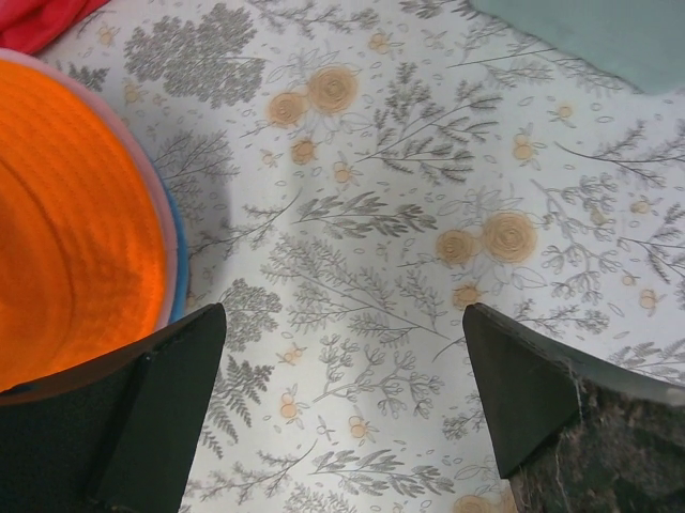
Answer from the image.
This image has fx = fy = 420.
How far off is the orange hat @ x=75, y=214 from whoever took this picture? ~8.1 inches
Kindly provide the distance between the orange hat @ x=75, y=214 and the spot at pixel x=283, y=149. ~6.9 inches
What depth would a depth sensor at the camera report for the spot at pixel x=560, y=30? ~12.3 inches
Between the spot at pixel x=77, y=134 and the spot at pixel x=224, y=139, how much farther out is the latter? ~5.5 inches
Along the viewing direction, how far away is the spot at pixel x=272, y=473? ~13.4 inches
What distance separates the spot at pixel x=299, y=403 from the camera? ~13.3 inches
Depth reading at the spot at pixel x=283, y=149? ~13.6 inches
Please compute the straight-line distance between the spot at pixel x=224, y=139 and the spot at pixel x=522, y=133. ~9.4 inches
